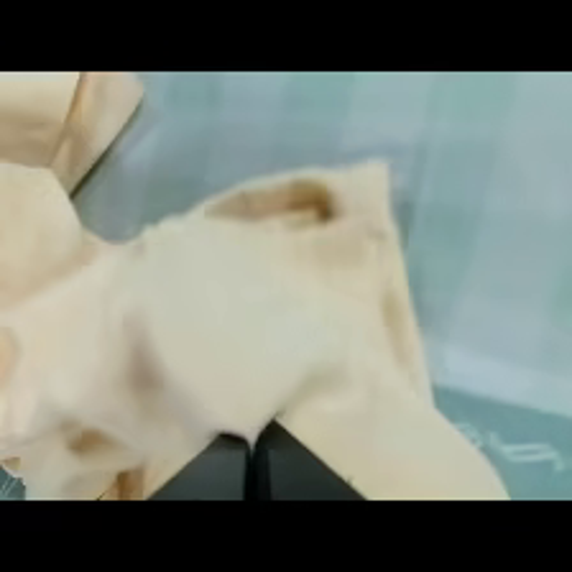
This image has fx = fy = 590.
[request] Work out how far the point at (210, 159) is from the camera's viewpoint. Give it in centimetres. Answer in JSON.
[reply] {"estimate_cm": 33.0}
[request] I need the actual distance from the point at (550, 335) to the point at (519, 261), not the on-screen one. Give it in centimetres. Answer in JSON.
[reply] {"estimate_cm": 3.3}
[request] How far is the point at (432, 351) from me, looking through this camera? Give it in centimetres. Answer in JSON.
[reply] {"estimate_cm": 26.6}
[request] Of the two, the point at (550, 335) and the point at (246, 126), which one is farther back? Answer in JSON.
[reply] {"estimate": "point at (246, 126)"}
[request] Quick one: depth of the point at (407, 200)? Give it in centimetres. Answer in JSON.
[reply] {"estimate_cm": 27.5}
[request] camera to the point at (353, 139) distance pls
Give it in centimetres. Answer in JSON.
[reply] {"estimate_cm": 28.9}
